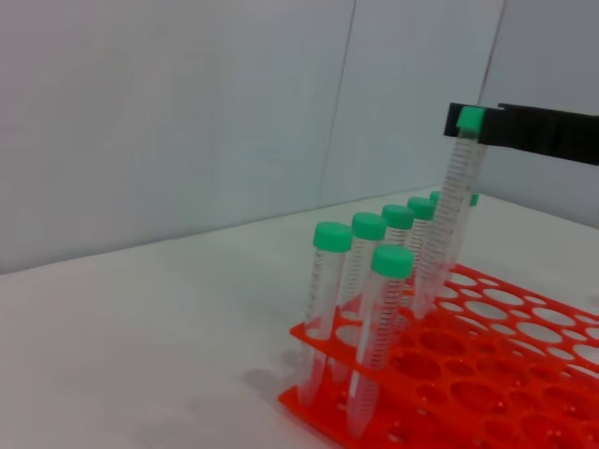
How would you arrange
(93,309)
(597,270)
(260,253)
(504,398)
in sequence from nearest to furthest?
(504,398), (93,309), (260,253), (597,270)

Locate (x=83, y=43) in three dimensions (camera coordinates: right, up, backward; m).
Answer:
(-0.158, 0.139, -0.435)

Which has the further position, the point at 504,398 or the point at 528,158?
the point at 528,158

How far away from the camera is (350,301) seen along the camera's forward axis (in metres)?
0.347

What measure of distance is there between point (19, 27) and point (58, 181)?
0.390ft

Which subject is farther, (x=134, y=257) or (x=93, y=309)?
(x=134, y=257)

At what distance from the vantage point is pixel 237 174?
0.602 metres

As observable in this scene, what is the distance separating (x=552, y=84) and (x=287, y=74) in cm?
48.7

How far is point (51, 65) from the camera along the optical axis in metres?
0.424

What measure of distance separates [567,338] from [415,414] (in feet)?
0.404

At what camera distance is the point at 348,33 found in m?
0.651

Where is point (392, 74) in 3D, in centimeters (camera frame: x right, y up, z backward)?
(12.9, 19.8, -74.1)

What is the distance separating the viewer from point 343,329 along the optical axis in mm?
338

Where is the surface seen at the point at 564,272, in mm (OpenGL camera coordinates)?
(312, -53, -661)

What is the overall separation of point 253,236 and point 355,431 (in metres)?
0.315

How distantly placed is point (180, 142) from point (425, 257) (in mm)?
270

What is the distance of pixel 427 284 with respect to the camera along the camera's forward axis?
372 millimetres

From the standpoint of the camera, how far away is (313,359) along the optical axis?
32.9cm

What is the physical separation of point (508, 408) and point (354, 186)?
0.504 metres

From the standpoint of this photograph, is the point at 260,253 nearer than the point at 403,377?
No

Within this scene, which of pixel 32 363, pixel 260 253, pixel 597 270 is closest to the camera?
pixel 32 363

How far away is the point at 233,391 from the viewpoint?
1.162 feet

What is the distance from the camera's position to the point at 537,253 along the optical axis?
71.2 centimetres
